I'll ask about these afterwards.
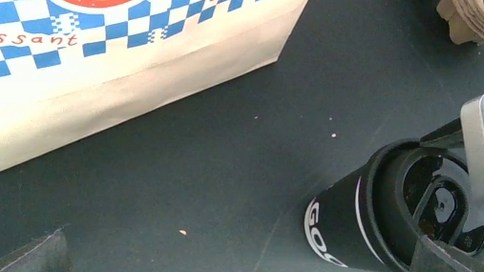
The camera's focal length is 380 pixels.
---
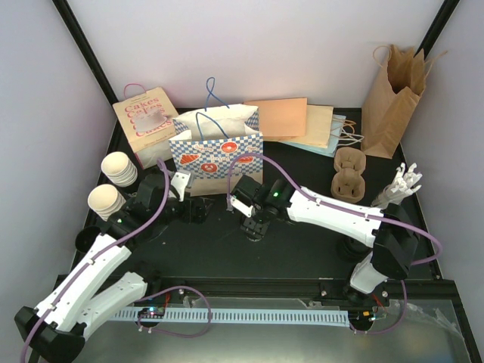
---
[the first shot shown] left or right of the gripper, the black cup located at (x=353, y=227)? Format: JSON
{"result": "right"}
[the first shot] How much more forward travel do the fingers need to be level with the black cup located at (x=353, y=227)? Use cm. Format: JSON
{"result_cm": 10.8}
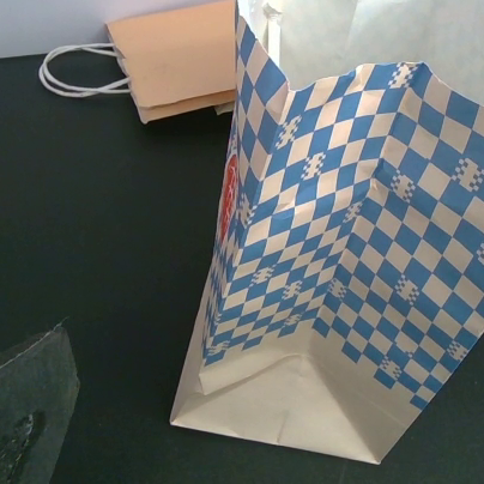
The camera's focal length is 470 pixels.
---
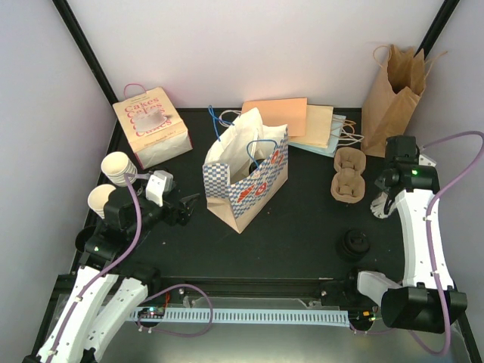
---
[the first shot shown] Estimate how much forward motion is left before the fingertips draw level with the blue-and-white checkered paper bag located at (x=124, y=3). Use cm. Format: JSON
{"result_cm": 11.3}
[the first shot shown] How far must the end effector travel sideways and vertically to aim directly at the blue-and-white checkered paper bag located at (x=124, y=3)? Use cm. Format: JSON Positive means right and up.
{"right_cm": -5.7, "up_cm": 4.9}
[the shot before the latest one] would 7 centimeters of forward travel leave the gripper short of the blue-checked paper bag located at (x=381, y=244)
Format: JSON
{"result": true}
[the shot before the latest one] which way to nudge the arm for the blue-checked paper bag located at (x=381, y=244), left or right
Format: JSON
{"result": "right"}
